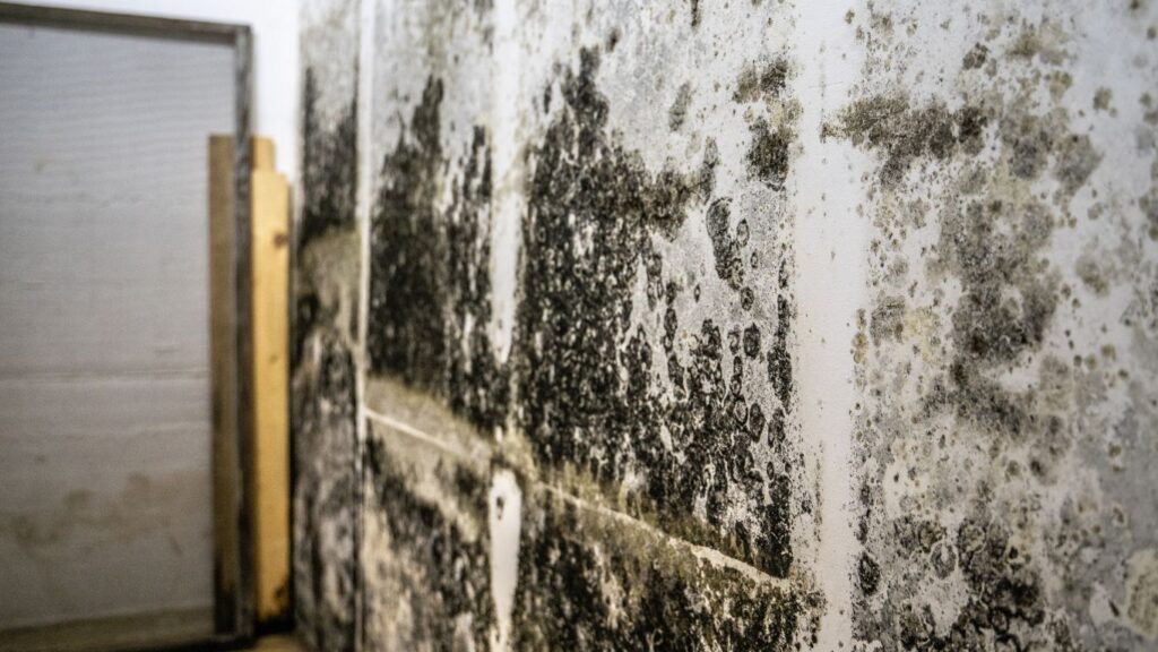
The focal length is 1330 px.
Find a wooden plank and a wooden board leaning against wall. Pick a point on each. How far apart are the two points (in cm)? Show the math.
Wooden plank: at (224, 379), depth ≈ 289.5 cm
Wooden board leaning against wall: at (267, 379), depth ≈ 291.0 cm
Difference in the image plane ≈ 9.0 cm
Depth difference = 291.0 − 289.5 = 1.5 cm
Total distance = √(difference in the image plane² + depth difference²) = √(9.0² + 1.5²) = 9.1 cm
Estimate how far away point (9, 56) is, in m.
2.713
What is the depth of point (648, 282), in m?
1.714
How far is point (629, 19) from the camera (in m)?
1.745
